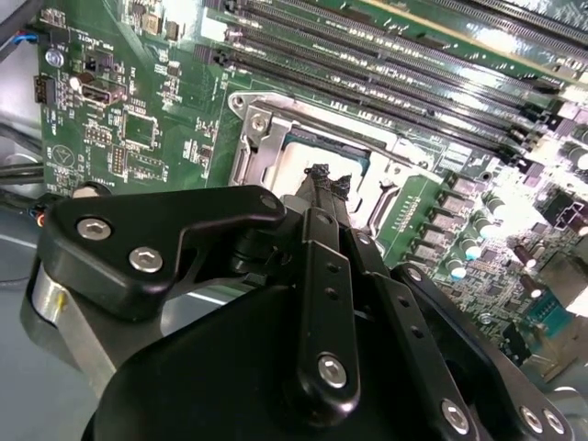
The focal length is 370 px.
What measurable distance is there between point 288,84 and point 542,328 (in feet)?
0.666

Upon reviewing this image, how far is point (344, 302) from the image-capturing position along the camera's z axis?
8.1cm

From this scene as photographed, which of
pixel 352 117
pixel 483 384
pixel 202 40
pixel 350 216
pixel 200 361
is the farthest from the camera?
pixel 350 216

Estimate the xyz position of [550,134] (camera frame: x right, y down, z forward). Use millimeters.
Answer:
(108, -35, 151)

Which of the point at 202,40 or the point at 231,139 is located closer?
the point at 202,40

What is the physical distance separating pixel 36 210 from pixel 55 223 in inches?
6.08

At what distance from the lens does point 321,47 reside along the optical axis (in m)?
0.153

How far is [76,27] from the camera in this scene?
16.2 cm

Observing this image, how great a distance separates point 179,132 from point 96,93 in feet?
0.129

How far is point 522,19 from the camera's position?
0.453 ft

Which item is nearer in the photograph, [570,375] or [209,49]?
[209,49]

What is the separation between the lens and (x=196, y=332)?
2.65 inches

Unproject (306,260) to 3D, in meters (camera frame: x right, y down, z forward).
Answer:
(0.003, 0.010, 0.091)

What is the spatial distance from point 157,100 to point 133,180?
0.048 m

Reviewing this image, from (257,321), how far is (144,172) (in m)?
0.146

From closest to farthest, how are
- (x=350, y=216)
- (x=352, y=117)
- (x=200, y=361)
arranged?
(x=200, y=361)
(x=352, y=117)
(x=350, y=216)

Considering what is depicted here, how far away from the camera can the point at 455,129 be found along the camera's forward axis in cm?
16.6

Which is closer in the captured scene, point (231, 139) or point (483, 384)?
point (483, 384)

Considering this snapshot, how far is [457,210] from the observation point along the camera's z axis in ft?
0.597

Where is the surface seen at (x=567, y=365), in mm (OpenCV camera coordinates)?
(150, 80, 197)

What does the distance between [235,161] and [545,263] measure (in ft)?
0.581

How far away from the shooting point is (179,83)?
170 mm

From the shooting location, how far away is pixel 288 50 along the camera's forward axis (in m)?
0.156
